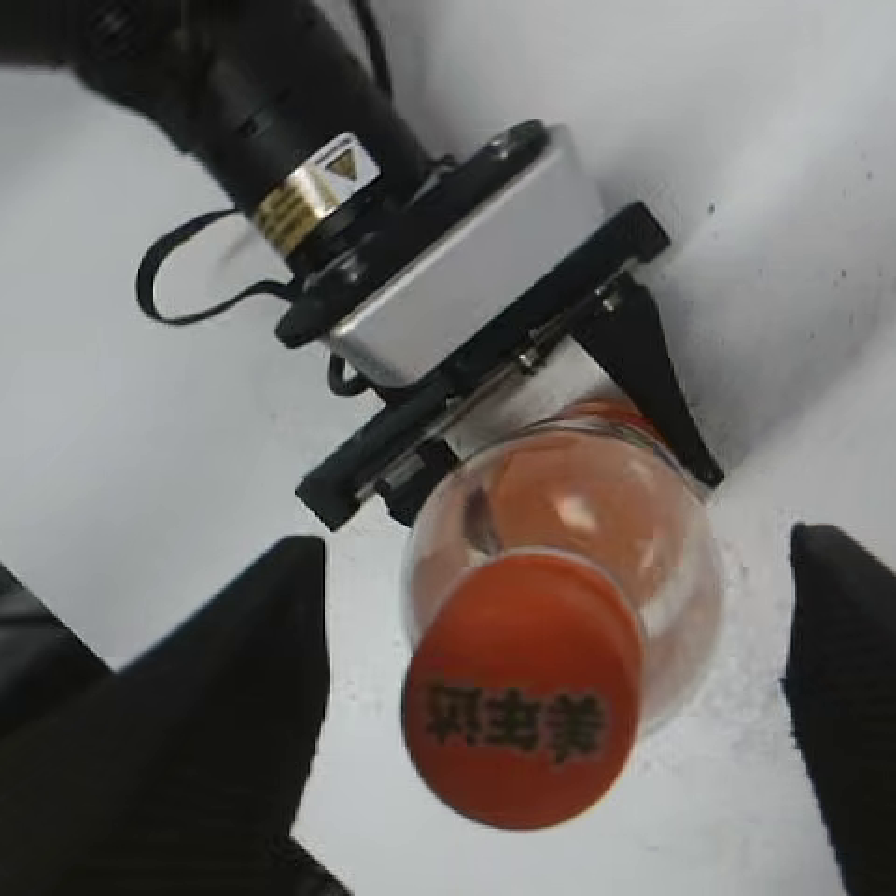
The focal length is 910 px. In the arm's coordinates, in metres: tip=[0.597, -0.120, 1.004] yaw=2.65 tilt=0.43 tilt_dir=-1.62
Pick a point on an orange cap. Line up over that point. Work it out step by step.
Orange cap: at (521, 697)
Going straight down, the gripper lands at: (559, 605)
Gap right in the picture ≈ -0.001 m
Gap up in the picture ≈ -0.005 m
Picture right, in the arm's axes = (cos(yaw), sin(yaw)) = (cos(2.65), sin(2.65)) = (-0.882, 0.472)
Picture up, in the arm's axes = (-sin(yaw), cos(yaw)) = (-0.472, -0.882)
Move = gap right * picture right + gap up * picture up = -0.001 * (-0.882, 0.472) + (-0.005) * (-0.472, -0.882) = (0.003, 0.004) m
New position = tip + move = (0.597, -0.120) + (0.003, 0.004) = (0.600, -0.116) m
Distance to move = sqrt(0.003^2 + 0.004^2) = 0.005 m
Lined up before moving (within 0.02 m)? 0.005 < 0.02, so yes
